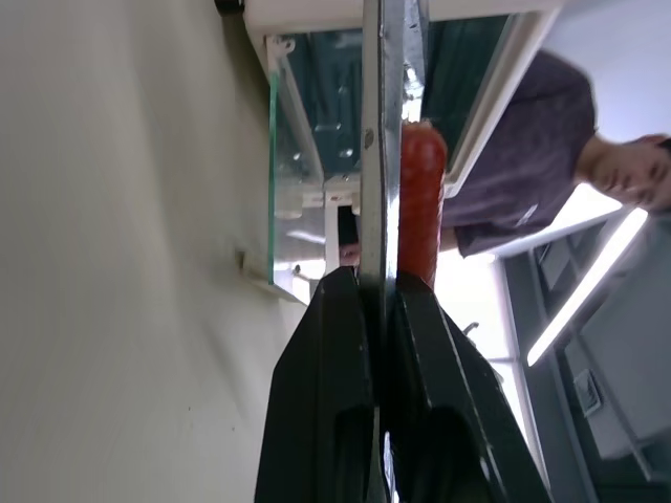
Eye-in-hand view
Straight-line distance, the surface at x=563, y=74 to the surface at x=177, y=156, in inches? Roughly 37.8 inches in a straight line.
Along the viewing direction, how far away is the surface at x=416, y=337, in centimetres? The camera is 6.5 centimetres from the surface at x=416, y=337.
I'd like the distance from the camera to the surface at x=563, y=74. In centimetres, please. Looks like 87.6 centimetres.
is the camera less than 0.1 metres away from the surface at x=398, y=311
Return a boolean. True
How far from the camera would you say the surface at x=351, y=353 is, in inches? The depth is 2.5 inches.
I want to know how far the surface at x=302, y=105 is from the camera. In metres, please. Depth: 0.312 metres.
